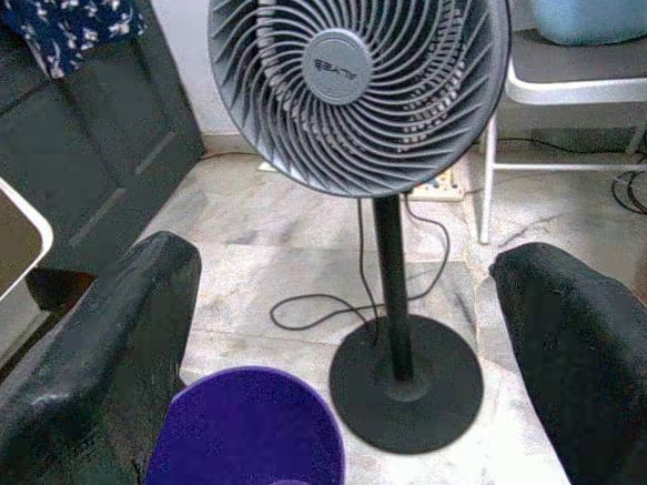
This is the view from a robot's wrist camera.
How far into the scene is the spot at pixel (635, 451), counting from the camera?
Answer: ~0.063 m.
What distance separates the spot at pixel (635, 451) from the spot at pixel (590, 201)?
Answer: ~1.250 m.
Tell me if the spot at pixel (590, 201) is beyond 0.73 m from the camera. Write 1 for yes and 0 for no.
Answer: 1
